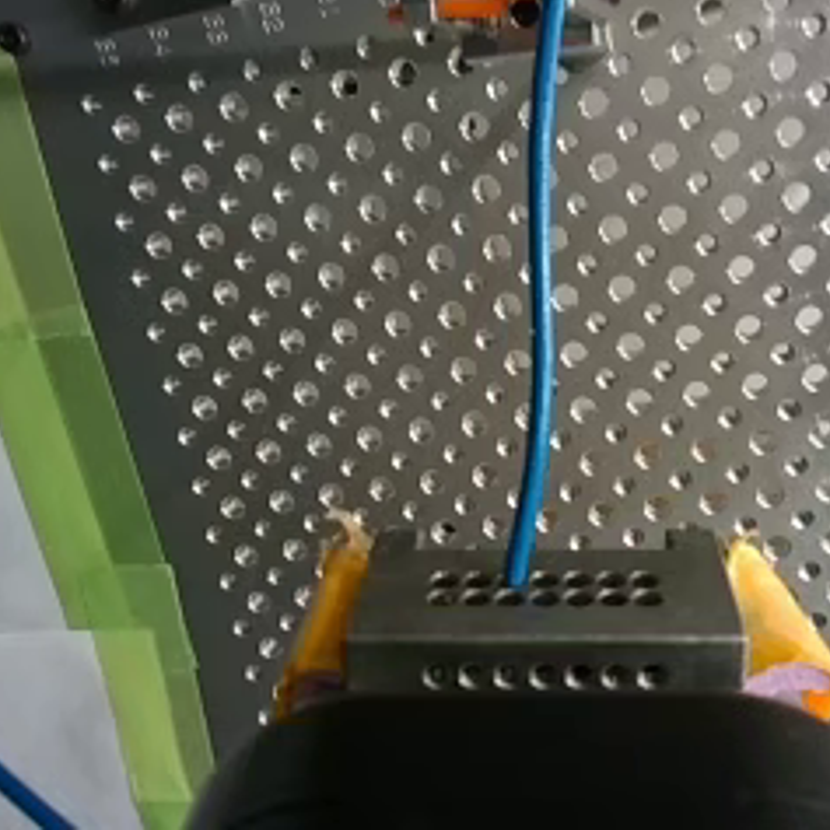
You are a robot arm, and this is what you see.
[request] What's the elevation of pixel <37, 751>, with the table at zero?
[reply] Approximately 0.0 inches.
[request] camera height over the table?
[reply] Approximately 14.0 inches.
